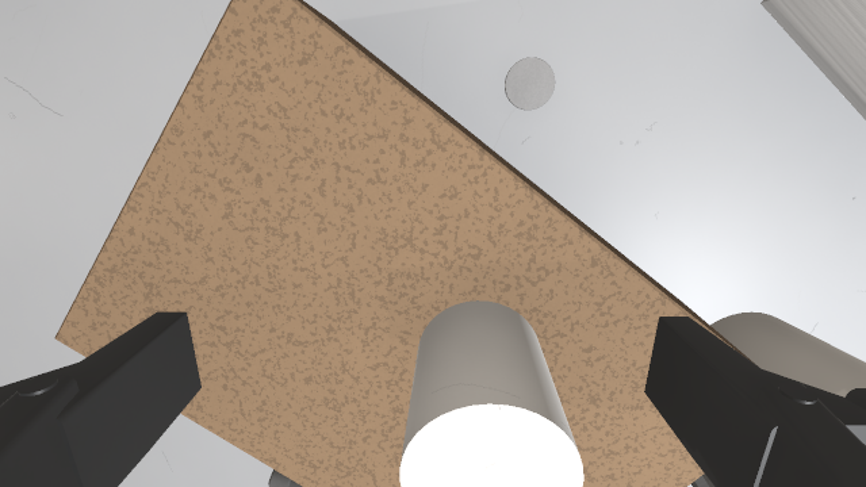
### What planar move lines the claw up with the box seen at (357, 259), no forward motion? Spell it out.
left by two centimetres, then up by two centimetres

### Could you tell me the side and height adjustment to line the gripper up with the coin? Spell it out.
right by four centimetres, then up by six centimetres

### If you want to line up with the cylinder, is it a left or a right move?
right

